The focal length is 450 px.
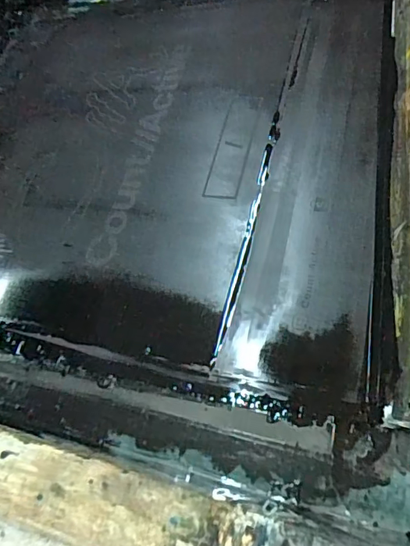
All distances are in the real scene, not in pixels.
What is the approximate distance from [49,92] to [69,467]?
0.285m

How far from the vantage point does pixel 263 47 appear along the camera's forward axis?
0.296 m

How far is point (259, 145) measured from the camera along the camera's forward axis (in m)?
0.267

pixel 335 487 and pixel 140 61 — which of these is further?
pixel 140 61

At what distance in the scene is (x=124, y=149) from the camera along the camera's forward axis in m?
0.313

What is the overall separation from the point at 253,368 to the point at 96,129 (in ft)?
0.693

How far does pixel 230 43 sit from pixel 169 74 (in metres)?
0.051

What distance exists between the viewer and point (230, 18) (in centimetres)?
31.6

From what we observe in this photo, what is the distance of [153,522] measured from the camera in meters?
0.196

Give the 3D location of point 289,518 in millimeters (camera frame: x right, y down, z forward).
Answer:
(32, 84, 178)

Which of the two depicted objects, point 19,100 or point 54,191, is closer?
point 54,191

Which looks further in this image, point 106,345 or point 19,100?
point 19,100

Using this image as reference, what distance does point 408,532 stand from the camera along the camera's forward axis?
18.0cm

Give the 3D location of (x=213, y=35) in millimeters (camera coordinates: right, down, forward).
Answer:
(7, -182, 316)

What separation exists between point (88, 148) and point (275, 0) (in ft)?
0.582

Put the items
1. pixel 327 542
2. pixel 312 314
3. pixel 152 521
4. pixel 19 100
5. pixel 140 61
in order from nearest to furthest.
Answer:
pixel 327 542 → pixel 152 521 → pixel 312 314 → pixel 140 61 → pixel 19 100

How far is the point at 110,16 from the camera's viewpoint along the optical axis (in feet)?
1.245

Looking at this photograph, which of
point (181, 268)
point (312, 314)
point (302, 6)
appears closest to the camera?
point (312, 314)

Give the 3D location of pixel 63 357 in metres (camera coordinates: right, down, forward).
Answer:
(-0.075, 0.042, 0.278)

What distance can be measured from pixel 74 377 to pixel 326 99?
0.215 m

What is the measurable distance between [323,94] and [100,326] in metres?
0.190

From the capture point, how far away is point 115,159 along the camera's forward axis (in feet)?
1.028

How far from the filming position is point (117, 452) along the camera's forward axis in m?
0.244
